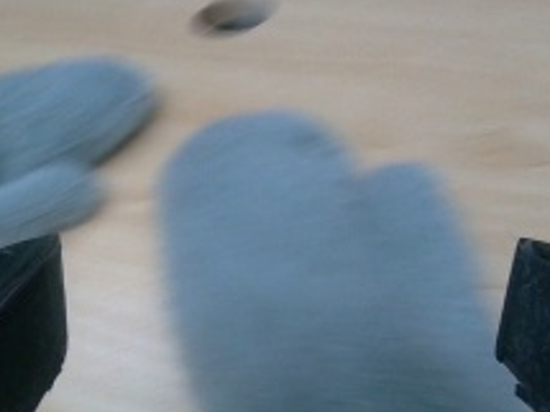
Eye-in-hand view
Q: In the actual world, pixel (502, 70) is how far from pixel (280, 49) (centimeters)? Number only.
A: 11.9
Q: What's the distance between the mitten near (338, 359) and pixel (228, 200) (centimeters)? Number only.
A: 7.0
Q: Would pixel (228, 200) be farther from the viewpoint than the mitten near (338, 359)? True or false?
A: true
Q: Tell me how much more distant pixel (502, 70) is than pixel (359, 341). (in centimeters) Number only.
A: 13.1
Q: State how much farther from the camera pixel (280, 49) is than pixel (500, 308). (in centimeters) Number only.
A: 13.1
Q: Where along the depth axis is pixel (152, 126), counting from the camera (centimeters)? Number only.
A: 29.0
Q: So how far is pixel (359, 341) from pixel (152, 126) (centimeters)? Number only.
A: 17.4
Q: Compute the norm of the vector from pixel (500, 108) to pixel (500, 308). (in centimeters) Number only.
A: 11.5
